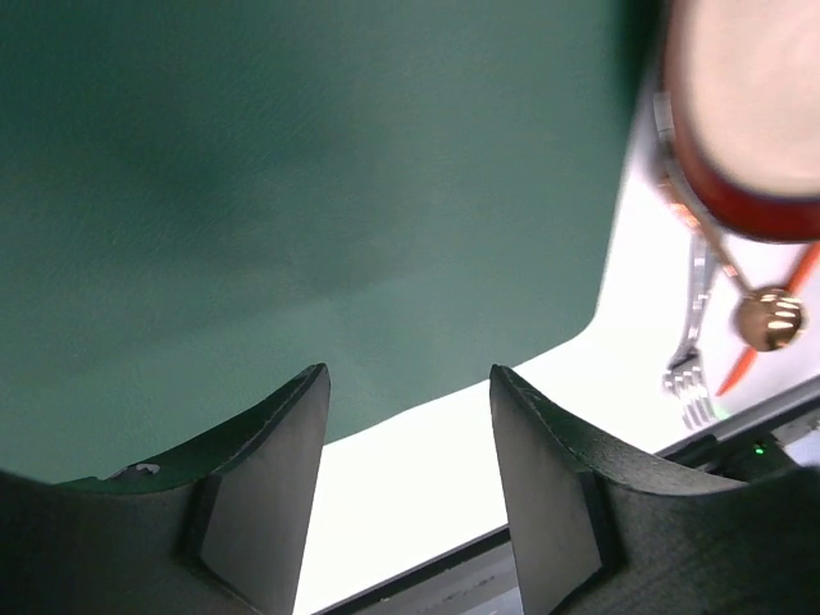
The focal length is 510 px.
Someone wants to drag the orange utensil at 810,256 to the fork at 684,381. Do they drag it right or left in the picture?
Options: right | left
left
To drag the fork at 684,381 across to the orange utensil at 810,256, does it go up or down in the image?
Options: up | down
up
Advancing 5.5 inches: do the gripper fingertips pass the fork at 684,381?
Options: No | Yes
Yes
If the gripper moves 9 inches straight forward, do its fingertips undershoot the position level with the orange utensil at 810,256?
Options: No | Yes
No
